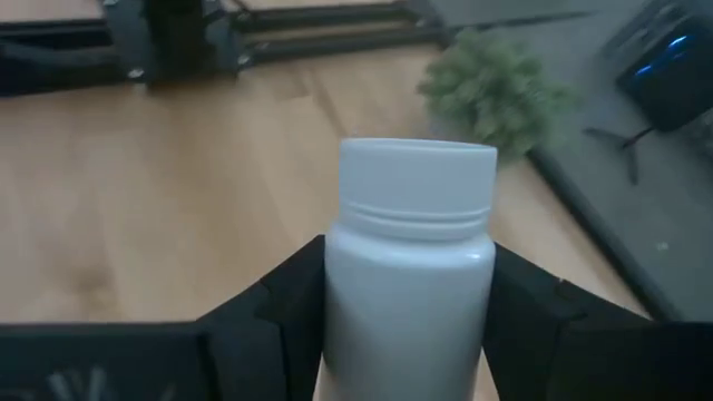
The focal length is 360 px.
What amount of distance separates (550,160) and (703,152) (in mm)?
2704

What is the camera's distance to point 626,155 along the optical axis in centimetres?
206.3

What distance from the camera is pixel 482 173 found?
7.8 centimetres

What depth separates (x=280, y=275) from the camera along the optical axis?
7.7cm

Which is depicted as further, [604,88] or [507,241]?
[604,88]

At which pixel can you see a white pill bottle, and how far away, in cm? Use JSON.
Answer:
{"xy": [407, 277], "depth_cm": 7.5}

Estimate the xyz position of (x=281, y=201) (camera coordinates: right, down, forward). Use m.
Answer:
(-0.073, 0.003, 0.342)

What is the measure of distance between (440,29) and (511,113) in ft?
0.855

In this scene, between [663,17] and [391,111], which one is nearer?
[391,111]

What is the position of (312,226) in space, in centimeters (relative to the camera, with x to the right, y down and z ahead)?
(-4.3, 2.7, 34.0)

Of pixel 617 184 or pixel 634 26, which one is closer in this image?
pixel 617 184

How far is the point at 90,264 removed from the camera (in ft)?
0.876

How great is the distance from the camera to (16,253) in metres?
0.253

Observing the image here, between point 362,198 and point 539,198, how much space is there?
431mm

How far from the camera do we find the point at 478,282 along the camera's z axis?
0.078 meters

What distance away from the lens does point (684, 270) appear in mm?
1769

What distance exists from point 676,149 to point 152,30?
2943 mm

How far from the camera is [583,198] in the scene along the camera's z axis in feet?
1.445
